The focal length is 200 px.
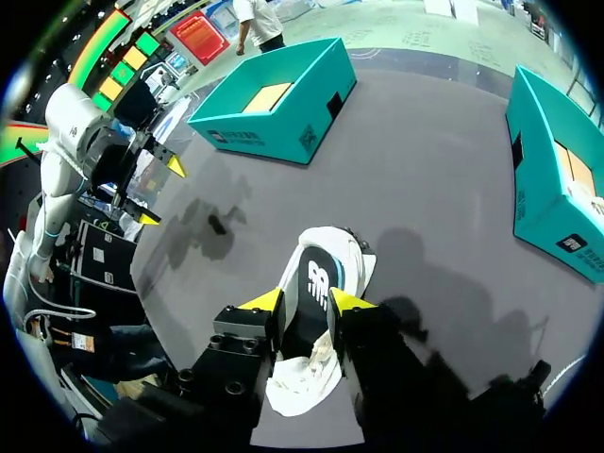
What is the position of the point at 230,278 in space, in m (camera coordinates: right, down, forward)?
(-0.149, 0.122, 0.363)

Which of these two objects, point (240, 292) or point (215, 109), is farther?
point (215, 109)

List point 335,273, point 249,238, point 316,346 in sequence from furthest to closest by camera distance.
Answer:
point 249,238
point 335,273
point 316,346

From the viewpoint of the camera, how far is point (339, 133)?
1.263 feet

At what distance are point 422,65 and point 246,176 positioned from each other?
576mm

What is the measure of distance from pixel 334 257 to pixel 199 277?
35.6 cm

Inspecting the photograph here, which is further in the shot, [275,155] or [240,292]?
[275,155]

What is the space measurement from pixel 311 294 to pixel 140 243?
32.23 inches

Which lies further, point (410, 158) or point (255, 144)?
point (255, 144)

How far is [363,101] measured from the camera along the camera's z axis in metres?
0.39

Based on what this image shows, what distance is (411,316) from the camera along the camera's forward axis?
220 millimetres

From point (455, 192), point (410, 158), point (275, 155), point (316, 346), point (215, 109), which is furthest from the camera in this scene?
point (215, 109)

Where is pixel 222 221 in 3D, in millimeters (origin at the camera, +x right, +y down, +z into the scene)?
(-193, 9, 431)

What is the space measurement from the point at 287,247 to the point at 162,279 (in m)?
0.44

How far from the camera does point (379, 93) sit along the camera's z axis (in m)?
0.38

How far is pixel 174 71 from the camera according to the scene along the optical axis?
442.6cm

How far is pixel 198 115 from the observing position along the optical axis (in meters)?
0.47

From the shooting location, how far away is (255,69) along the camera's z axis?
523mm

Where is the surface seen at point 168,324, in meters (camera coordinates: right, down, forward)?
(-0.381, 0.296, 0.397)

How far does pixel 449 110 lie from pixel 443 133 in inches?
3.10

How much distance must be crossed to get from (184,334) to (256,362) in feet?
1.54

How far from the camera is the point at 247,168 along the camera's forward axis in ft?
1.52

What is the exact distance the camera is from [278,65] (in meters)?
0.48
